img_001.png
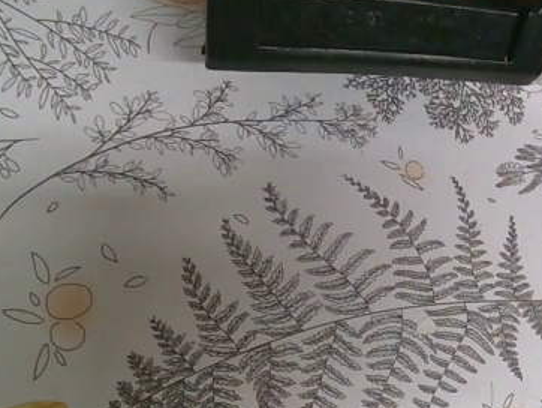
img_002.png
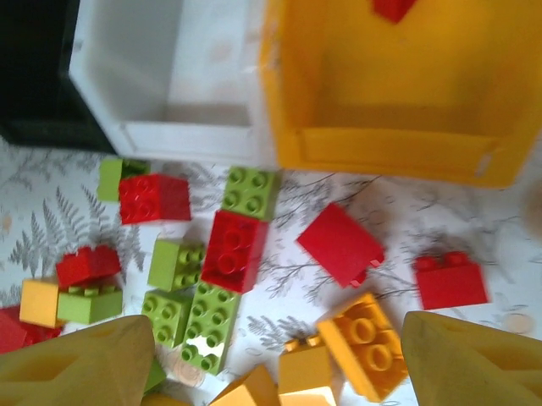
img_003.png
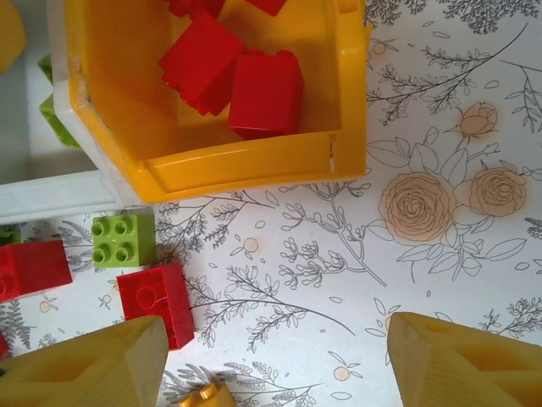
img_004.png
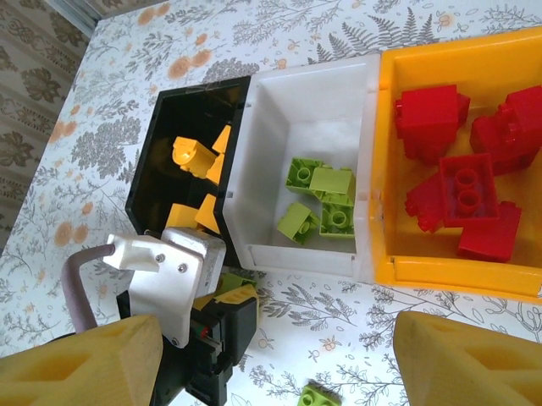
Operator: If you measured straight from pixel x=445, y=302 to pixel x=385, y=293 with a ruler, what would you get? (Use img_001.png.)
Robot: Roughly 2 cm.
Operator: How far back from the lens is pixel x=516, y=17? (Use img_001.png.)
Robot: Somewhere near 19 cm.
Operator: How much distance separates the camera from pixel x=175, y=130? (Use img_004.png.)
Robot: About 38 cm from the camera.
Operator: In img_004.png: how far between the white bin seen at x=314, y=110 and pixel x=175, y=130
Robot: It's about 16 cm.
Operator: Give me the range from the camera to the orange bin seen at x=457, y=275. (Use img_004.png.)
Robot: Approximately 23 cm.
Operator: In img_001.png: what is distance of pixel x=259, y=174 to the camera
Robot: 21 cm from the camera.
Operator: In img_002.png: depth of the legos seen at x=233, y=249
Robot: Somewhere near 22 cm.
